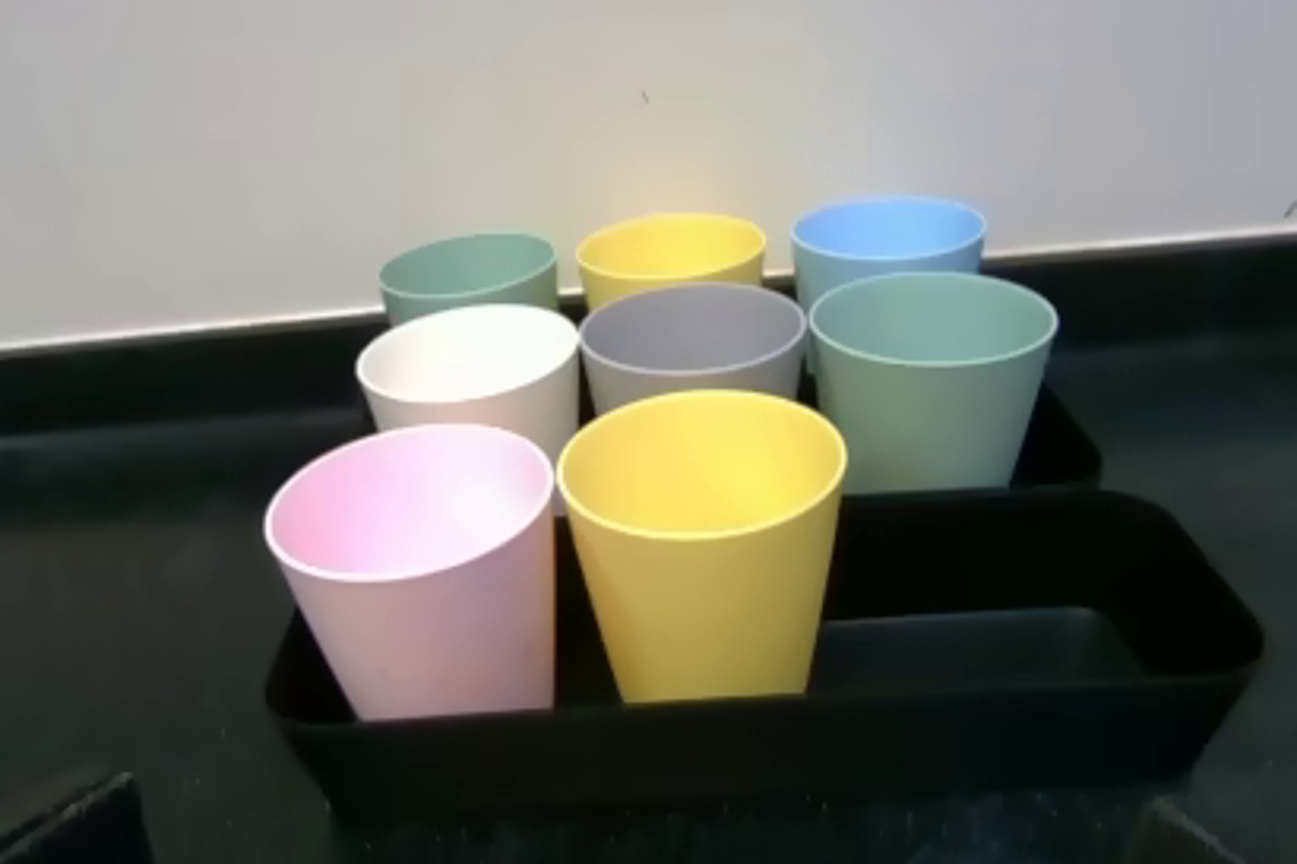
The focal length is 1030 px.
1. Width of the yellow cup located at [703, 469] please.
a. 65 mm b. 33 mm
a
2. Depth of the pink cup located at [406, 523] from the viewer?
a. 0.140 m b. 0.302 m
b
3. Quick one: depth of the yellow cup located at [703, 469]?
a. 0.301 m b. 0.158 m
a
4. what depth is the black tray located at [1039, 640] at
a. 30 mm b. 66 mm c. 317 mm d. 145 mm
c
